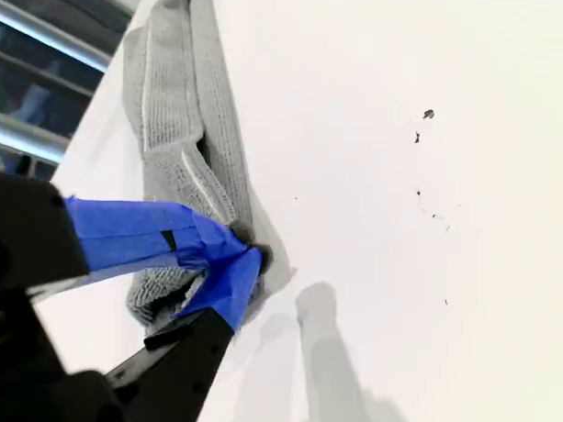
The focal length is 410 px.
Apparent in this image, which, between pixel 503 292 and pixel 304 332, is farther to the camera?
pixel 304 332

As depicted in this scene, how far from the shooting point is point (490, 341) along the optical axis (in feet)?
0.384

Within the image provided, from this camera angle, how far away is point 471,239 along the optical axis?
0.131 m

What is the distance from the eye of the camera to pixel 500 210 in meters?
0.126

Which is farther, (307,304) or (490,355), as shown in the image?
(307,304)

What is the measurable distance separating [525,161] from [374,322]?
0.235 ft

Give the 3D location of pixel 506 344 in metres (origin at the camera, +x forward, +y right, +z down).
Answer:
(0.114, 0.062, 0.037)

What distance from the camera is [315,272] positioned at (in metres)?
0.172

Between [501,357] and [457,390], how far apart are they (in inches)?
0.63

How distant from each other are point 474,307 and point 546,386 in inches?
1.06

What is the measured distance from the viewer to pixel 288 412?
0.525 feet

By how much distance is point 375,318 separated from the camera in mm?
147

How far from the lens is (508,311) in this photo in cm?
11.6

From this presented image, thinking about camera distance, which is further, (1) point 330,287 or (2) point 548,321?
(1) point 330,287

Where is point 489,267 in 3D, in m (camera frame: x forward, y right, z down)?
(0.124, 0.062, 0.017)

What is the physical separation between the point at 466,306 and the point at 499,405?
0.028 m

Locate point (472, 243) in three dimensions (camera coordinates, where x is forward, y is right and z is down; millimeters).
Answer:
(130, 60, 10)

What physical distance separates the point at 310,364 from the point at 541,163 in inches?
4.14

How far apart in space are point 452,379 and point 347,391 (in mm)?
38

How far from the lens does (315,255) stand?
0.175 meters

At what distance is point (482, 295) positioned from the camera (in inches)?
4.84
